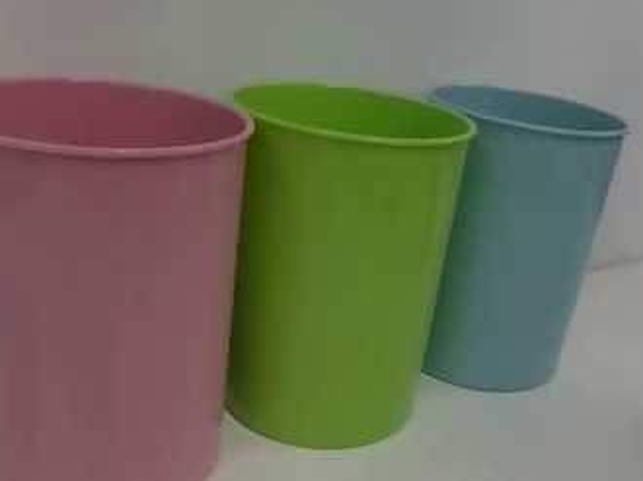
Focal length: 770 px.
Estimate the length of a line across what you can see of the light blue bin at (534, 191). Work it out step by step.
Physical size ≈ 25.8 cm
Edges: (522, 389), (529, 95)
Size in the image = √((529 - 522)² + (389 - 95)²) = 294 px
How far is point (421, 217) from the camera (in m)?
0.481
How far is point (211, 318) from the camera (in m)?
0.430
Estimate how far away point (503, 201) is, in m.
0.564
